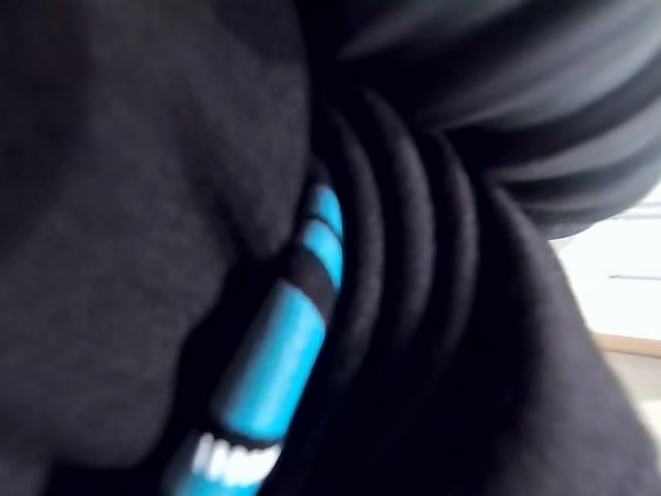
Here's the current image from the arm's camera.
Prompt: Ranking the spot at pixel (578, 168) and the spot at pixel (240, 31) by distance from the camera, which comes out farther?
Response: spot at pixel (578, 168)

Prompt: Depth reading at the spot at pixel (404, 47), in cm? Number only.
Response: 6.0

Prompt: Find the depth of the spot at pixel (157, 190). (in cm) Number only.
Response: 4.3

